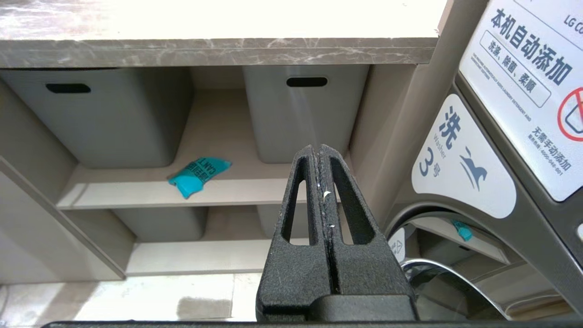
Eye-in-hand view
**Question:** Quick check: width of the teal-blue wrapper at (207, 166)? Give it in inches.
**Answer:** roughly 2.5 inches

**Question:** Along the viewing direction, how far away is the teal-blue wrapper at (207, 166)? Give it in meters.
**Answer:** roughly 0.740 meters

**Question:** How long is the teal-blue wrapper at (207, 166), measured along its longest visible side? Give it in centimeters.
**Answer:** roughly 12.3 centimeters

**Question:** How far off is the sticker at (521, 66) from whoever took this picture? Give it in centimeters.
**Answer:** roughly 23.7 centimeters

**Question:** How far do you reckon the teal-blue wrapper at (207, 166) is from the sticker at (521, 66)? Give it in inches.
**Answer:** roughly 25.5 inches

